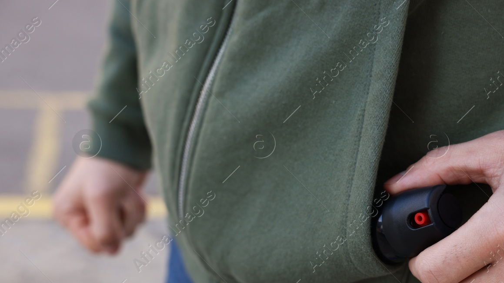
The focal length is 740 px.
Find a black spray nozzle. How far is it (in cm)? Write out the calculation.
Pixel: (424, 218)
Edge pixels: (374, 243), (488, 186)
Size in the image = √((488 − 374)² + (243 − 186)²) = 127 px
Actual size ≈ 4.8 cm
Depth = focal length × actual size / size in the image = 740 × 4.8 / 127 = 28.0 cm
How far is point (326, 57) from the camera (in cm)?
28.9
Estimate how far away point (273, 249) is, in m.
0.313
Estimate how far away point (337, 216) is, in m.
0.290
